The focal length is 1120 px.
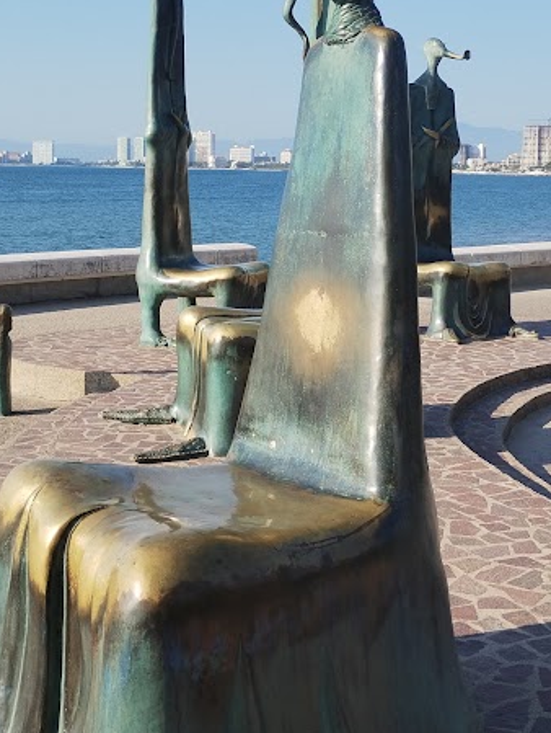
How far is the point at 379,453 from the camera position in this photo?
3.22 meters

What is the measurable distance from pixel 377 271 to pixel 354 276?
9 cm

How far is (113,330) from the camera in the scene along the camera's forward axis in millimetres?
11020

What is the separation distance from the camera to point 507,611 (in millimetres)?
4616

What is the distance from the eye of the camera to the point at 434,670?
3306mm

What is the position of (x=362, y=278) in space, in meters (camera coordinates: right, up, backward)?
(0.26, 0.26, -3.28)

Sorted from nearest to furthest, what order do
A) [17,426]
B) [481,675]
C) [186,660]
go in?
[186,660], [481,675], [17,426]

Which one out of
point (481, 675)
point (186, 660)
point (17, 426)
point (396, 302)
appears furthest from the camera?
point (17, 426)

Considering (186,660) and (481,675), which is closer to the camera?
(186,660)

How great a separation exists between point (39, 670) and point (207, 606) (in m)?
0.62

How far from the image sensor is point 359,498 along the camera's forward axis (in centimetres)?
322

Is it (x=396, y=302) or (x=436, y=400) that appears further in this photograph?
(x=436, y=400)

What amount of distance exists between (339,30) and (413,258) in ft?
2.54

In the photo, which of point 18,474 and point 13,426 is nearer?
point 18,474

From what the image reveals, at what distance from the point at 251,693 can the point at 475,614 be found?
198 centimetres

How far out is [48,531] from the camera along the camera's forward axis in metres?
3.01

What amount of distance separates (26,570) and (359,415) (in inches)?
39.9

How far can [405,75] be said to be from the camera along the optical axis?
3.26 meters

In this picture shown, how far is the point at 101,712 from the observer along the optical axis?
2773 millimetres

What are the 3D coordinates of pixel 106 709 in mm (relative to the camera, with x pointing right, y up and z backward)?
(-401, -814, -2756)

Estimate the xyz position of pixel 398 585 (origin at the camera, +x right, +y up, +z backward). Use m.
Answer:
(0.35, -0.61, -3.18)

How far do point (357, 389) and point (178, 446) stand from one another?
365cm

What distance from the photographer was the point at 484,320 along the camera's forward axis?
36.5 feet
